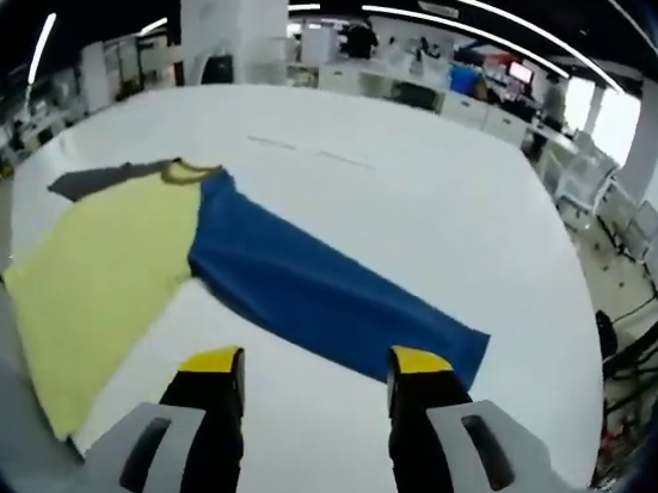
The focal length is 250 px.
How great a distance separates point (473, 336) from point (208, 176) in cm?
42.8

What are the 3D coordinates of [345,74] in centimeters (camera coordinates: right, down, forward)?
(17.4, -156.9, 193.0)

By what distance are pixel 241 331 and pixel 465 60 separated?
6.06m

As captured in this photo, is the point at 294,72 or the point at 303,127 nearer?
the point at 303,127

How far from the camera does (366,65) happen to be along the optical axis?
2102 mm

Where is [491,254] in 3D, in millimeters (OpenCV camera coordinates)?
(221, 13, 294)

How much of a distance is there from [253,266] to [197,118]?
25.09 inches

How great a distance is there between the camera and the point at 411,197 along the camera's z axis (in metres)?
0.37

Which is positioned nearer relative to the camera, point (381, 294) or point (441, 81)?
point (381, 294)

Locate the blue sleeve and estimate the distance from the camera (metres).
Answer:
(320, 300), 0.232 metres

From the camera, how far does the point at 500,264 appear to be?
282 millimetres

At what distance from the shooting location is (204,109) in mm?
708

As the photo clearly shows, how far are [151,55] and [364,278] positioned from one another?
6883mm

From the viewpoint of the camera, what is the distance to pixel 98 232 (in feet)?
0.87

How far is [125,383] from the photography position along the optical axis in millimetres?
145

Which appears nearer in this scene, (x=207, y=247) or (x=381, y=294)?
(x=381, y=294)

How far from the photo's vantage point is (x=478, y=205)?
378 millimetres

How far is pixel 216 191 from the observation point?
0.33 metres
